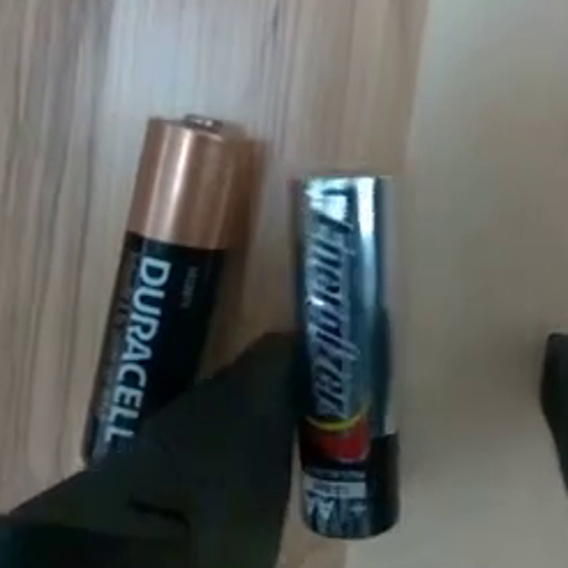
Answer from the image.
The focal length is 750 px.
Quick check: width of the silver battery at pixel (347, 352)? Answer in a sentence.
It's about 11 mm across.
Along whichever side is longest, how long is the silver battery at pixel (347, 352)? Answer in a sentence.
It's about 46 mm long.
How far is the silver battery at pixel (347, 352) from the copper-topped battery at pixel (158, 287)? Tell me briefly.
Looks like 25 mm.
